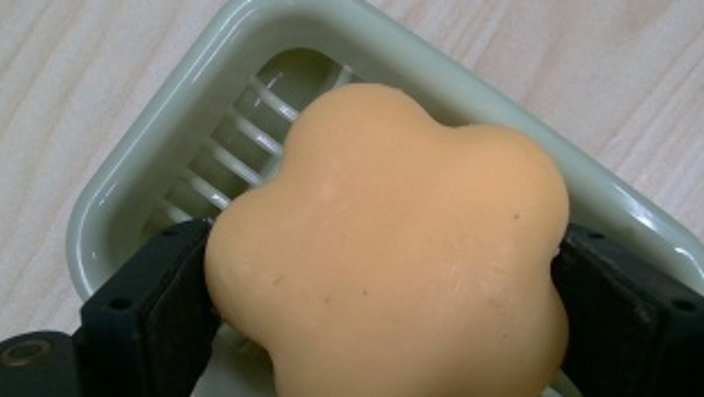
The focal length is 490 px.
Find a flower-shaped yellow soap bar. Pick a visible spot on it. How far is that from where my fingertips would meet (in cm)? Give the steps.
Where the fingertips would meet: pixel (386, 261), depth: about 11.2 cm
Flower-shaped yellow soap bar: pixel (380, 256), depth: about 7.7 cm
Ahead = object depth - fingertip depth = 7.7 - 11.2 = -3.5 cm
Right of the fingertips: about -0.4 cm
Down from the fingertips: about -0.1 cm
Total distance = sqrt(ahead^2 + right^2 + down^2) = sqrt((-3.5)^2 + (-0.4)^2 + (-0.1)^2) = 3.5 cm
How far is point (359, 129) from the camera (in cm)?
8.1
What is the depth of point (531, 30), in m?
0.131
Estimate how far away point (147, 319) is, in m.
0.068
